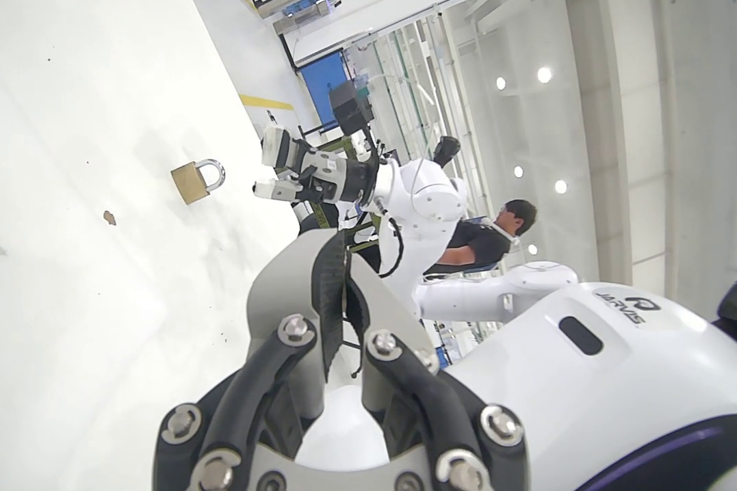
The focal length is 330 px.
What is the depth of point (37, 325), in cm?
19.6
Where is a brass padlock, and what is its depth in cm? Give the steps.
Position in the image: (189, 178)
Endpoints: (193, 162), (207, 194)
Span in the image = √((207 - 193)² + (194 - 162)²) = 35 px
Actual span ≈ 4.1 cm
Distance = focal length × actual span / span in the image = 330 × 4.1 / 35 = 38.7 cm
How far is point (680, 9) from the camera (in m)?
2.324
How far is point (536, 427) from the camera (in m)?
0.340
